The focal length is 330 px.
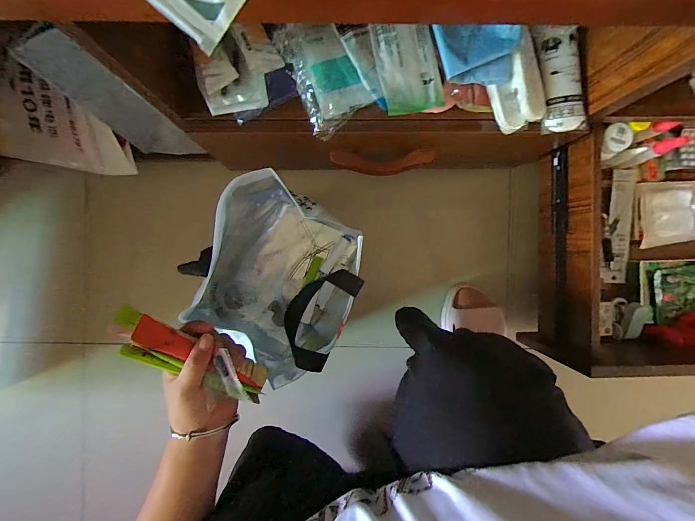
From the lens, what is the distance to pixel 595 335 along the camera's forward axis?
0.464 metres

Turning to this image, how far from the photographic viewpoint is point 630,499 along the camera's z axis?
0.204 metres

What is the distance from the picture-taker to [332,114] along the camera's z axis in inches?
14.55

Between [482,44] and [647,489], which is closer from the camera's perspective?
[647,489]

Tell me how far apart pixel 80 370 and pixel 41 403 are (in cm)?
11.7

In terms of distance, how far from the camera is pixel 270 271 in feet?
2.101

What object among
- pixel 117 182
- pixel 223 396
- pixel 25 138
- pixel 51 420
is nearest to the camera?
pixel 223 396

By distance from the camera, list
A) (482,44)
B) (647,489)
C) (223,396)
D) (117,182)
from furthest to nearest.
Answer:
1. (117,182)
2. (482,44)
3. (223,396)
4. (647,489)

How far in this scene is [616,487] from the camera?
0.700 ft

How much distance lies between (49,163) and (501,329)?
80.0cm

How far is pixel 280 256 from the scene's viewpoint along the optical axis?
64.5 centimetres

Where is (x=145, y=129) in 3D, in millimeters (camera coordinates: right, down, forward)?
(-318, -206, 528)

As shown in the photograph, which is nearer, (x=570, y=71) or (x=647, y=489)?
(x=647, y=489)

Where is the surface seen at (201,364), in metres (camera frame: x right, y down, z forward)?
(-0.135, 0.096, 0.309)

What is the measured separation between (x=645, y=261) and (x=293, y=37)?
2.015ft

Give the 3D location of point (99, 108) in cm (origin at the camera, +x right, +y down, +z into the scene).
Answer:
(-32.3, -19.9, 43.7)

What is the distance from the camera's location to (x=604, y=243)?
55.3 centimetres

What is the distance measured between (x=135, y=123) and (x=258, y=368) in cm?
41.6

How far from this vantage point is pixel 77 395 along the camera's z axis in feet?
2.457

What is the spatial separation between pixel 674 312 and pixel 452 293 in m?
0.336

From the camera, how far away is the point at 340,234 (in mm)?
639

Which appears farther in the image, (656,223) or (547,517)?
(656,223)

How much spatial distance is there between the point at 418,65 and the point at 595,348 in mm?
437
